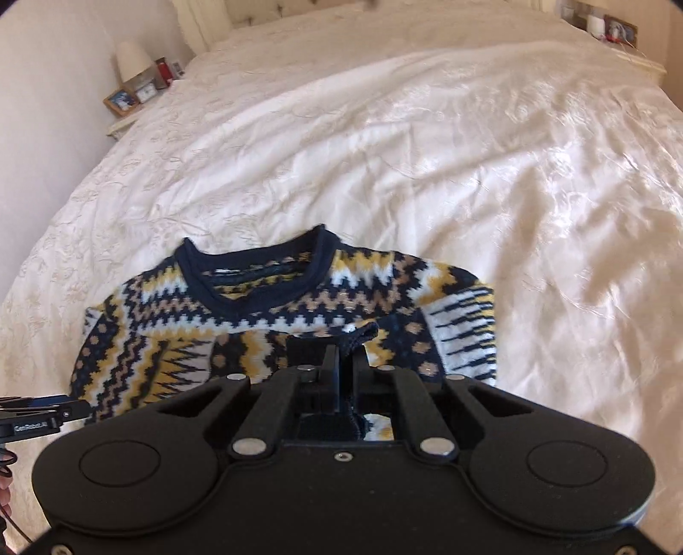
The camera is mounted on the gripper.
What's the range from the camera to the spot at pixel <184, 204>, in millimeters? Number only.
427
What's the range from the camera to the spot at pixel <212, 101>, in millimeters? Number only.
722
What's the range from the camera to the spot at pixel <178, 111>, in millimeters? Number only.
745
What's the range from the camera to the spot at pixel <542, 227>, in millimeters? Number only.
269
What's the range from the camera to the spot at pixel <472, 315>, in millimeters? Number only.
233
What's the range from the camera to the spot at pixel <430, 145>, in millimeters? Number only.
375
